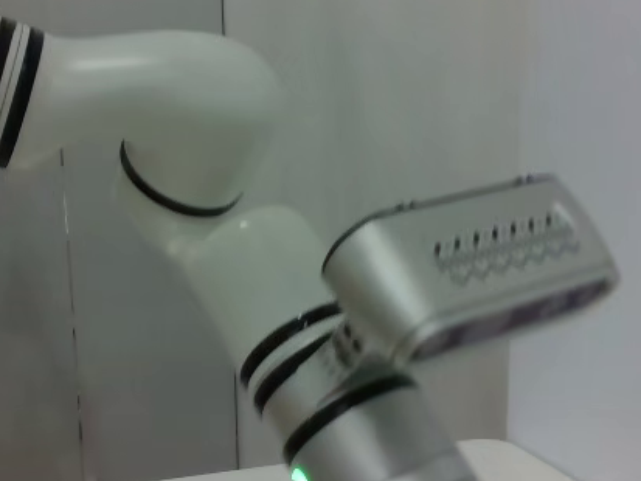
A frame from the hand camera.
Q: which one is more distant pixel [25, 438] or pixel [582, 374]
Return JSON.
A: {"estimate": "pixel [25, 438]"}
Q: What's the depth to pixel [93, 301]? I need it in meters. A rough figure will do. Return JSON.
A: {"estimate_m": 1.8}
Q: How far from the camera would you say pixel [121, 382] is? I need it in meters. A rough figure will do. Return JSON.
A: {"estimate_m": 1.9}
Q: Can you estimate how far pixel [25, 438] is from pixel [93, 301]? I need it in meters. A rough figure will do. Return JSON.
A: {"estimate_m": 0.3}
